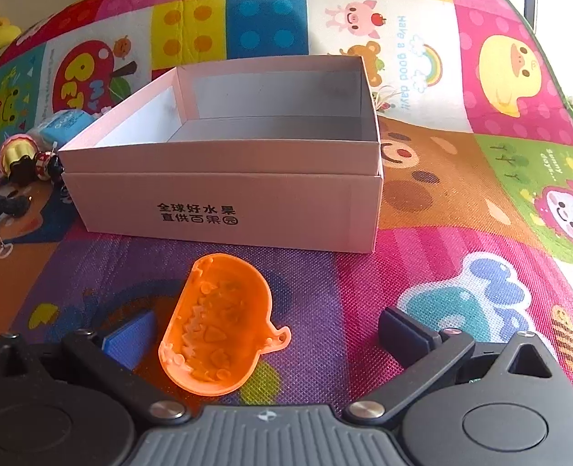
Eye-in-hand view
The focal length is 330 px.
### How far is it from the orange toothed shell toy located at (221,323) over to the open pink box located at (217,214)? Reply in plain English.
A string stretched from the orange toothed shell toy located at (221,323) to the open pink box located at (217,214) would measure 7.9 centimeters.

### how far behind the orange toothed shell toy located at (221,323), depth-wise, is the colourful mat located at (490,178)? Reply in plain English.
Relative to the camera, the colourful mat located at (490,178) is deeper than the orange toothed shell toy located at (221,323) by 18.0 centimeters.

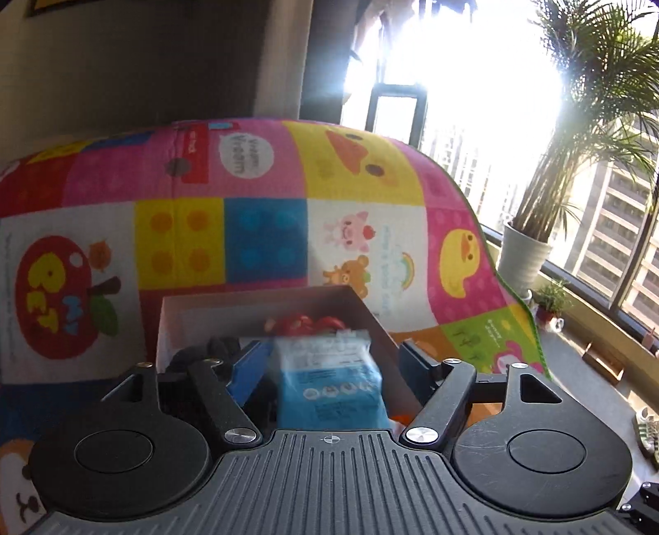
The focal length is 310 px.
### How far is it from point (402,21) over to the potted palm located at (577,144)? Reply in plain English.
A string stretched from point (402,21) to the potted palm located at (577,144) would measure 146.9 centimeters.

### how far behind point (284,100), depth-wise, is the potted palm located at (577,144)? Reply in plain English.
Relative to the camera, the potted palm located at (577,144) is deeper than point (284,100) by 53.8 centimeters.

